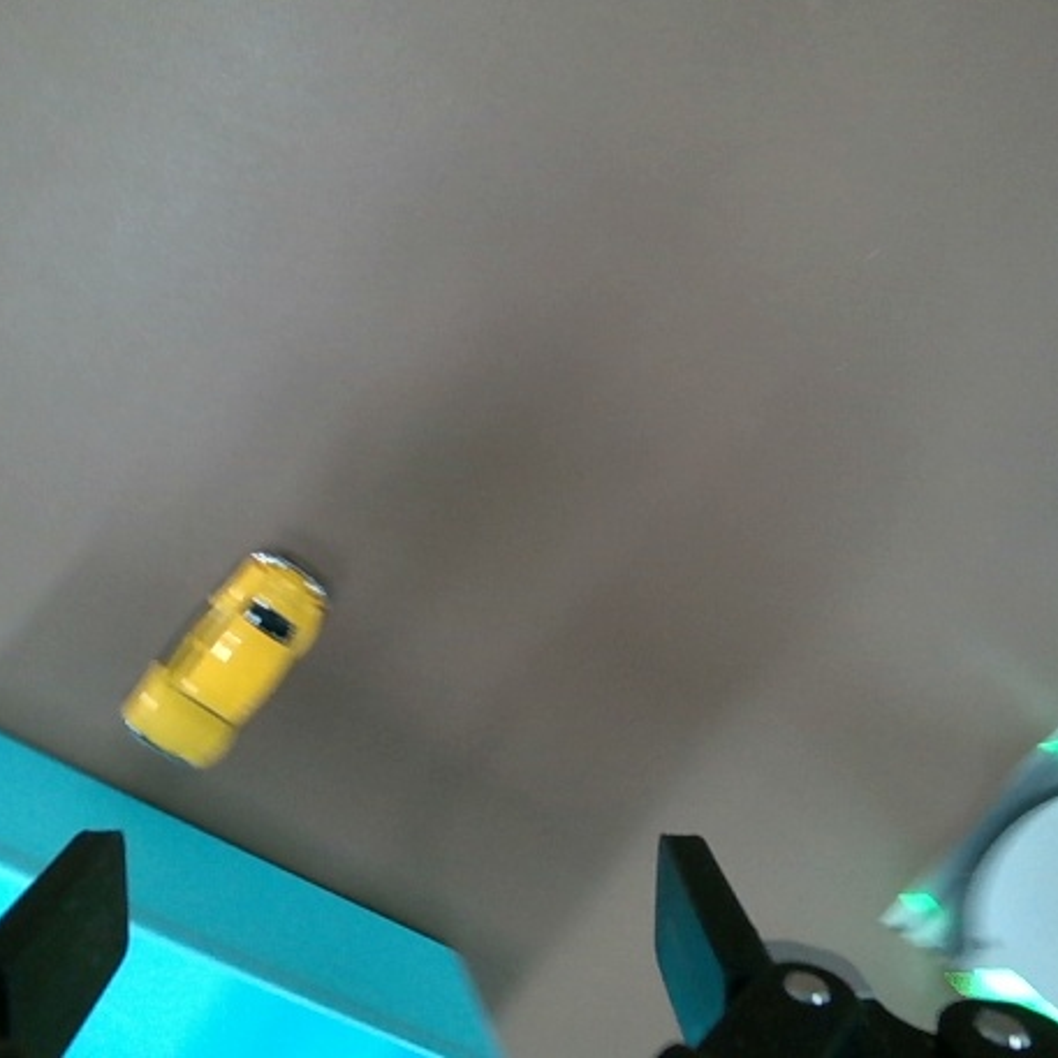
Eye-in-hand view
### To pick up the car, how wide is it across? Reply in plain English.
The car measures 47 mm across.

### Can you estimate how long the car is? Reply in plain English.
The object referred to as the car is roughly 98 mm long.

### What is the distance between the camera and the car? Reply in plain English.
The distance between the lens and the car is 378 mm.

